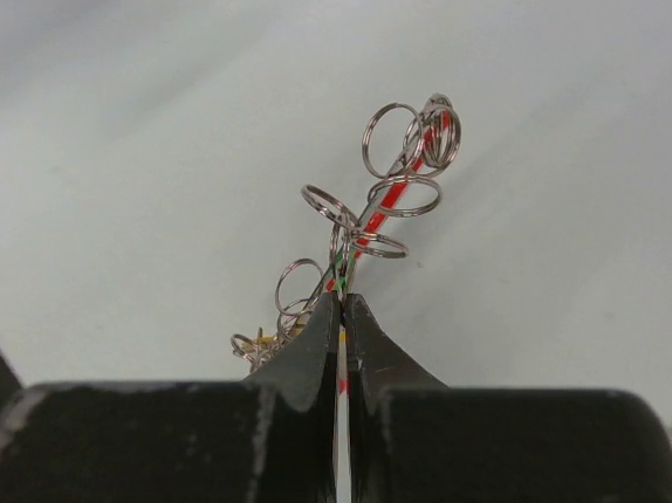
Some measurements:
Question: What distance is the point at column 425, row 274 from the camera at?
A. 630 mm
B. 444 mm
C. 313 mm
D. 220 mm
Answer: C. 313 mm

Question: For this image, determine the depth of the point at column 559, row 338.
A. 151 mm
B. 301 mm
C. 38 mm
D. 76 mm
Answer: B. 301 mm

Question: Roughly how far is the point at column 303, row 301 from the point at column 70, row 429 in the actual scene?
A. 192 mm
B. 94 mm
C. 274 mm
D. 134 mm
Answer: C. 274 mm

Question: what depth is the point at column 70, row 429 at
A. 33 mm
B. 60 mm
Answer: A. 33 mm

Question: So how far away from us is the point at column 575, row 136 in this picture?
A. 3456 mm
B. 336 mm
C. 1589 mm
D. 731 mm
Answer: B. 336 mm

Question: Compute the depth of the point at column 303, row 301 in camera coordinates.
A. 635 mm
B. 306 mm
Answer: B. 306 mm

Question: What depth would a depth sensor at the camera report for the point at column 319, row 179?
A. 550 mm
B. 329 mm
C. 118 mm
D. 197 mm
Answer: B. 329 mm

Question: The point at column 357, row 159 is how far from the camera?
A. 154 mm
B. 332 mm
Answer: B. 332 mm

